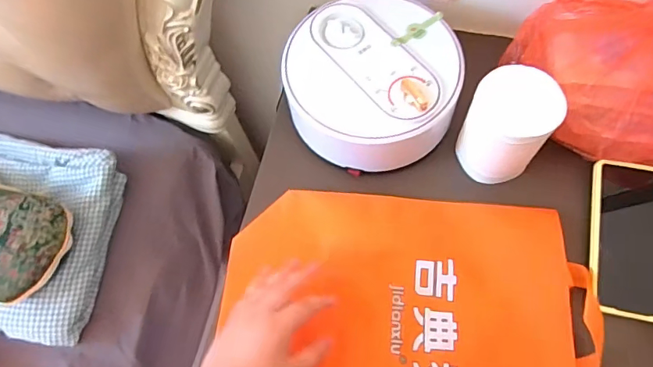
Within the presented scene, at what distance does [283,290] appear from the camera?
0.46 meters

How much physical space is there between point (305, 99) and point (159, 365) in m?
0.53

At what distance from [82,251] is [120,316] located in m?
0.12

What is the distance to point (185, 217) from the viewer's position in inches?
31.67

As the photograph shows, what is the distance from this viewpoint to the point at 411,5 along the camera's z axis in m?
0.54

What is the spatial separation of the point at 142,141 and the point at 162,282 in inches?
9.11

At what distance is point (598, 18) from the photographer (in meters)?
0.48

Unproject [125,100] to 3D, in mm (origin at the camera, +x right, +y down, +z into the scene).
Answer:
(-320, -135, 773)

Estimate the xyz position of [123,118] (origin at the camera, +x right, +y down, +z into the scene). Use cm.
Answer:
(-35.1, -11.6, 84.4)

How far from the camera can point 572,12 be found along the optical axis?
1.638 ft

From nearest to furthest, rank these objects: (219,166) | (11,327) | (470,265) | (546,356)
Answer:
(546,356) < (470,265) < (11,327) < (219,166)

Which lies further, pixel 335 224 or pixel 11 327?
pixel 11 327

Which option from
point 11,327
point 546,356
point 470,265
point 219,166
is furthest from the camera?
point 219,166

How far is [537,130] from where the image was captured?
1.501 ft

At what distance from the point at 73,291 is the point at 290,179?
38.4 centimetres

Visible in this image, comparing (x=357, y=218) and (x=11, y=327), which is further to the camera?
(x=11, y=327)

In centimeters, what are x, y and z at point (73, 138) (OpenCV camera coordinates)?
(-47.3, -8.7, 91.9)

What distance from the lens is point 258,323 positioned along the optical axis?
43.1 centimetres

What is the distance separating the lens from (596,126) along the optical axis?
47.7cm

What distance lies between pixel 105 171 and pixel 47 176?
0.358 ft

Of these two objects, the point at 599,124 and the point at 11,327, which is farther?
the point at 11,327

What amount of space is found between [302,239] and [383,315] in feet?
0.39

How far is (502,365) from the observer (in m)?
0.46
